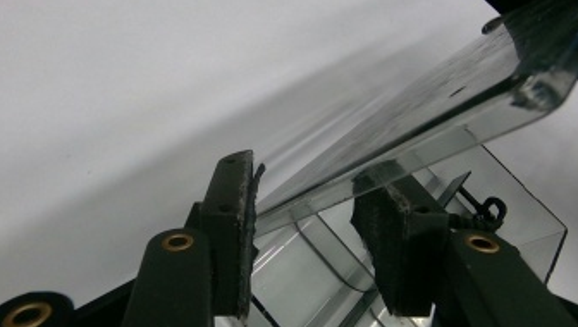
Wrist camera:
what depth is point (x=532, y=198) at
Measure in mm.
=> ~237 millimetres.
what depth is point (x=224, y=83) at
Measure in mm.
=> ~247 millimetres.
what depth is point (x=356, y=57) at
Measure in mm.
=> ~315 millimetres.
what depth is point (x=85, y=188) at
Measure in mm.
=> ~181 millimetres.
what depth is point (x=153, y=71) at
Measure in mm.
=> ~230 millimetres.
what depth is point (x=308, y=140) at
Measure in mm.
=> ~251 millimetres.
